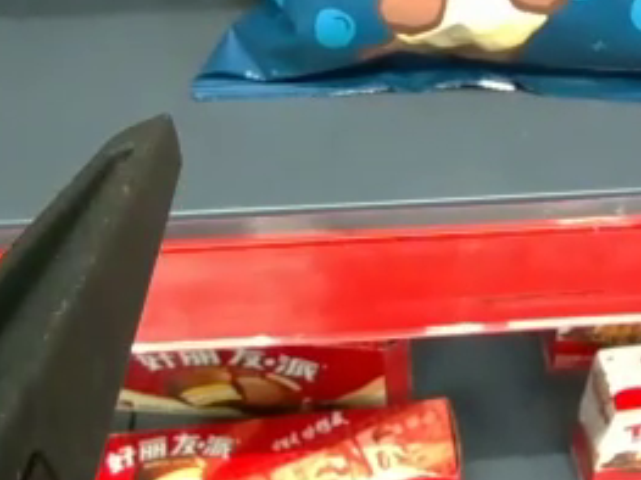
- How far are point column 591, row 269 and point column 230, row 327 from each other (centimetres)? Roughly is fine. Just the number.
= 12
- How far does point column 71, row 54 lie from the point of view of this shot (centimetres)? Roughly is fine. Just the number.
= 33
- Is point column 220, row 81 farther from the camera than point column 313, row 249, or is it the other way around?
= point column 220, row 81
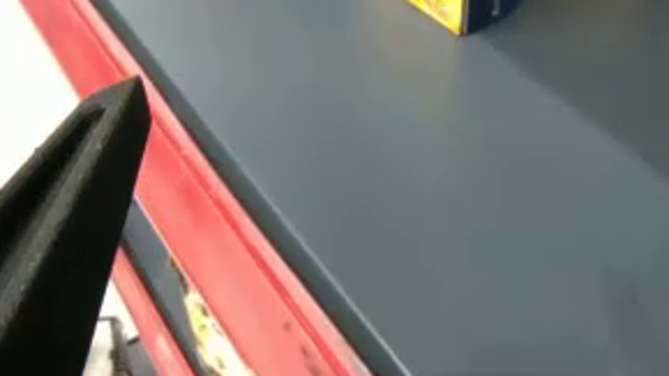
- How far are point column 656, row 35 and point column 538, row 317 from each other (centimetres)? Roughly is fine. Just the number.
= 16
- How far does point column 656, row 35 lie from the point of view of this shot (centimetres)? Roughly is fine. Just the number.
= 32
